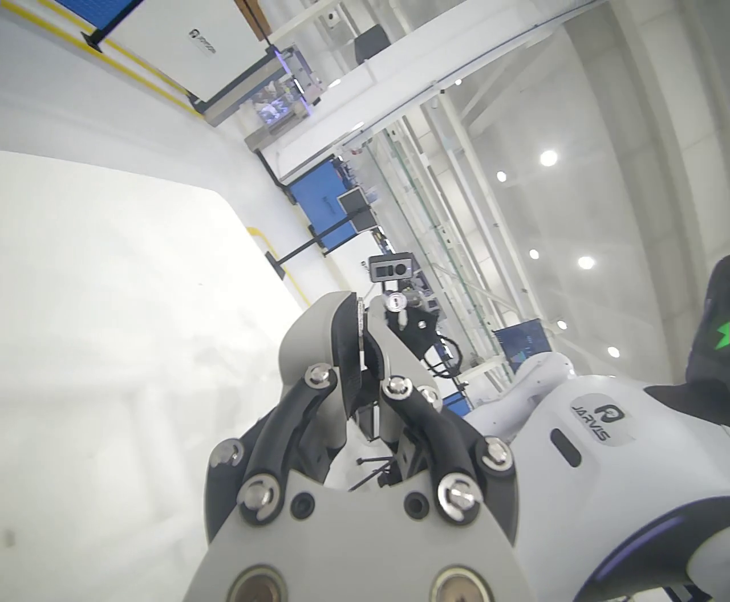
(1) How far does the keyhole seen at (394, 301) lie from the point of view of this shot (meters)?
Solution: 0.27 metres
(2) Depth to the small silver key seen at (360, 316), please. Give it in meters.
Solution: 0.13 metres
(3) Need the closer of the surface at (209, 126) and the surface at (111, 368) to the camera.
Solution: The surface at (111, 368)
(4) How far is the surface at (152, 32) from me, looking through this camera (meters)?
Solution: 1.94 metres
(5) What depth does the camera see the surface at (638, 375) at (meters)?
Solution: 4.01 metres
